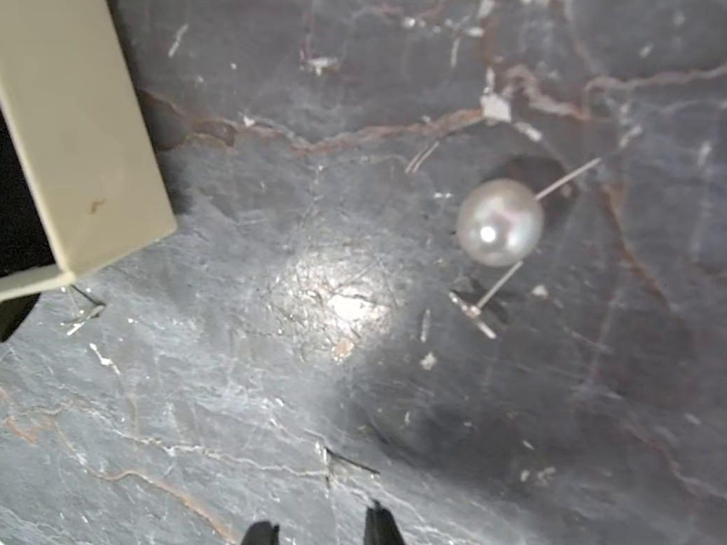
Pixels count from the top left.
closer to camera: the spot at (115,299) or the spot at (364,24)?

the spot at (364,24)

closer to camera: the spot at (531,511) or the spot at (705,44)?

the spot at (705,44)

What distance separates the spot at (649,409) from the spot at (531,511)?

about 0.032 metres

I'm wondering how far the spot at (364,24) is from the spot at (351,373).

about 0.066 metres

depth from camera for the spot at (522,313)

about 0.093 metres

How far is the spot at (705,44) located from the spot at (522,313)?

about 0.046 metres

